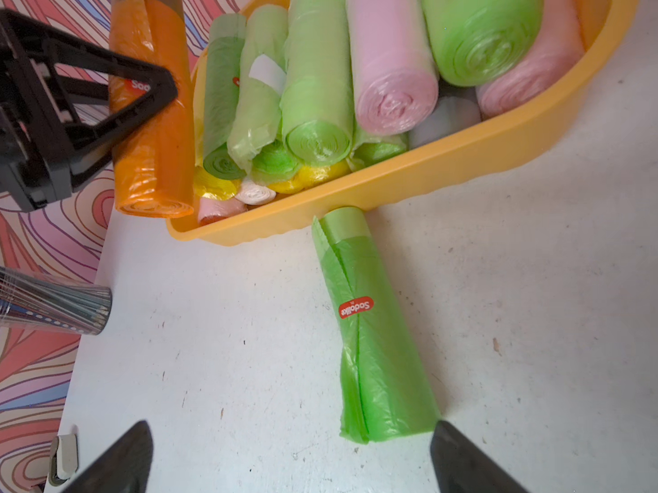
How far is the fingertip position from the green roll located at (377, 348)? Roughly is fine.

~11 cm

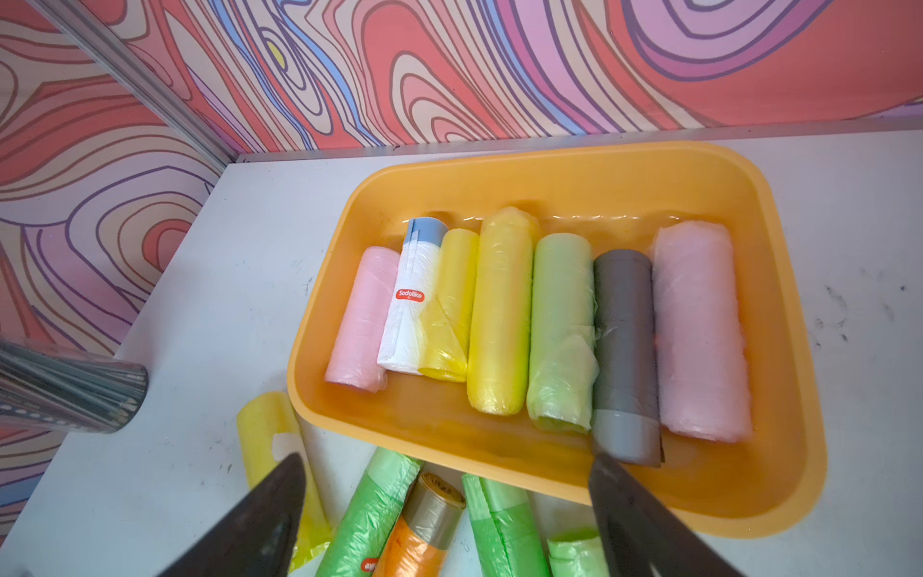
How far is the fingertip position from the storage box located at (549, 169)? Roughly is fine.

~27 cm

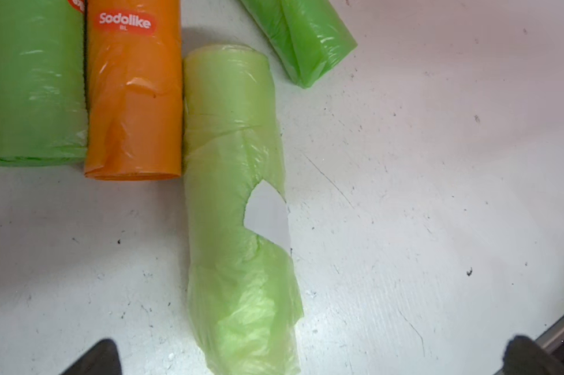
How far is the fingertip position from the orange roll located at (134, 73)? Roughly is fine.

~14 cm

